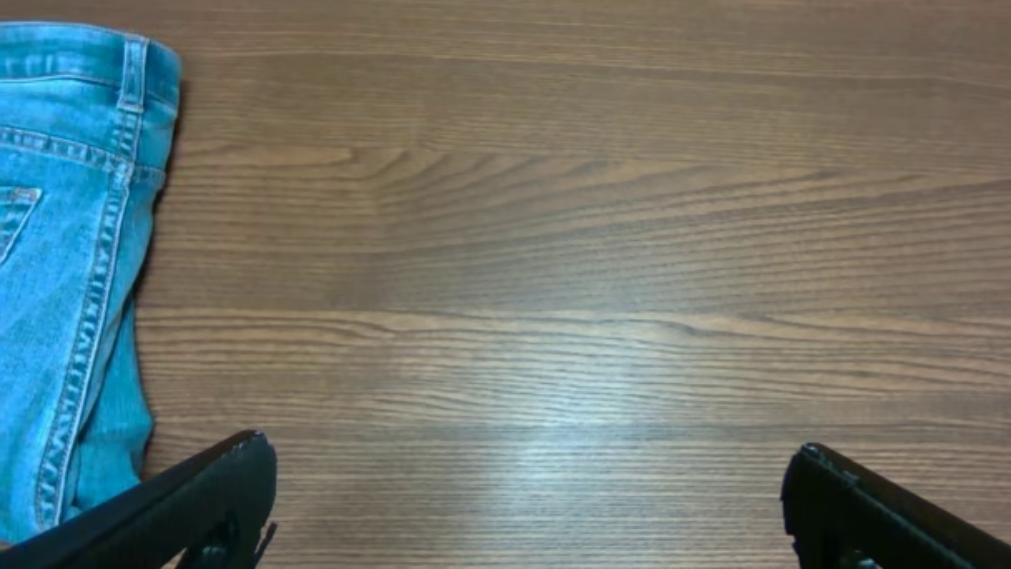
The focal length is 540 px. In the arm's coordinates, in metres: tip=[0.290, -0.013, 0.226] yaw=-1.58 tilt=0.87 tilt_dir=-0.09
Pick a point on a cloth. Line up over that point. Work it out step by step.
Cloth: at (87, 77)
Where the gripper would land: (488, 490)
Error right in the image ≈ -0.255 m
Error up in the image ≈ 0.228 m
Image right, in the arm's axes = (cos(yaw), sin(yaw)) = (cos(-1.58), sin(-1.58)) = (-0.009, -1.000)
Image up, in the arm's axes = (-sin(yaw), cos(yaw)) = (1.000, -0.009)
Move = error right · image right + error up · image up = -0.255 · (-0.009, -1.000) + 0.228 · (1.000, -0.009) = (0.230, 0.253) m
Goal = tip + move = (0.290, -0.013) + (0.230, 0.253) = (0.520, 0.240) m
Distance to move = √(0.230² + 0.253²) = 0.342 m
Lined up before moving (within 0.02 m)? 0.342 ≥ 0.02, so no
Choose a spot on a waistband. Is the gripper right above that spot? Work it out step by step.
Waistband: at (50, 50)
Where the gripper would land: (488, 490)
Error right in the image ≈ -0.276 m
Error up in the image ≈ 0.240 m
Image right, in the arm's axes = (cos(yaw), sin(yaw)) = (cos(-1.58), sin(-1.58)) = (-0.009, -1.000)
Image up, in the arm's axes = (-sin(yaw), cos(yaw)) = (1.000, -0.009)
Move = error right · image right + error up · image up = -0.276 · (-0.009, -1.000) + 0.240 · (1.000, -0.009) = (0.242, 0.274) m
Goal = tip + move = (0.290, -0.013) + (0.242, 0.274) = (0.532, 0.261) m
Distance to move = √(0.242² + 0.274²) = 0.366 m
Lined up (within 0.02 m)? 0.366 ≥ 0.02, so no
